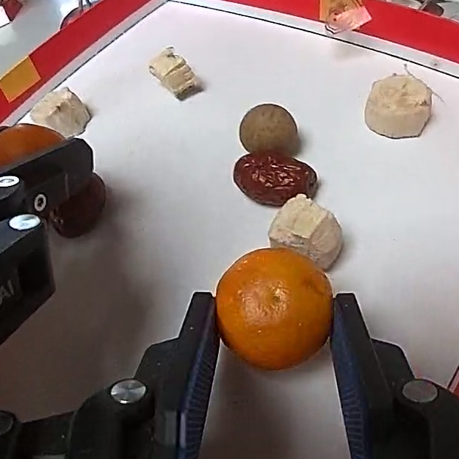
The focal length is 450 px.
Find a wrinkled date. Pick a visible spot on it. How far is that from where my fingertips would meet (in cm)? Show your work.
Where the fingertips would meet: pixel (277, 312), depth ≈ 12.9 cm
Wrinkled date: pixel (269, 177), depth ≈ 16.2 cm
Ahead = object depth − fingertip depth = 16.2 − 12.9 = 3.3 cm
Right of the fingertips ≈ -0.3 cm
Down from the fingertips ≈ -4.0 cm
Total distance = √(ahead² + right² + down²) = √(3.3² + (-0.3)² + (-4.0)²) = 5.2 cm
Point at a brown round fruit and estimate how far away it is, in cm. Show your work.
Pixel: (269, 127)
Edges: (240, 126), (297, 130)
Apparent size = √((297 − 240)² + (130 − 126)²) = 57 px
True size ≈ 2.2 cm
Depth = focal length × true size ÷ apparent size = 450 × 2.2 ÷ 57 = 17.4 cm
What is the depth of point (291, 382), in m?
0.128
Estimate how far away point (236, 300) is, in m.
0.112
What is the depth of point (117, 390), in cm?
7.7
